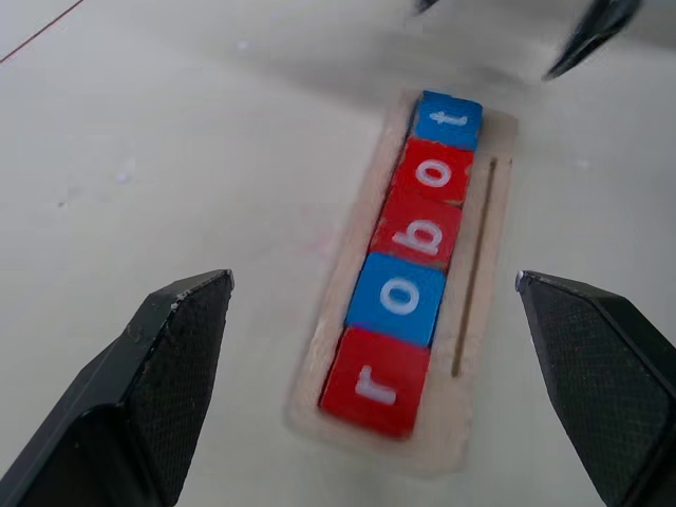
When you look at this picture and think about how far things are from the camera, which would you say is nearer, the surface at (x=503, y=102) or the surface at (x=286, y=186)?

the surface at (x=286, y=186)

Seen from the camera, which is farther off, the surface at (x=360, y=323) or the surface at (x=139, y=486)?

the surface at (x=360, y=323)

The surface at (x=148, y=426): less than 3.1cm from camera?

no

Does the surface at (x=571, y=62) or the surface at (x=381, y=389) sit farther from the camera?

the surface at (x=571, y=62)

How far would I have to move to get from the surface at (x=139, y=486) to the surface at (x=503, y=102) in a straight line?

22.4cm

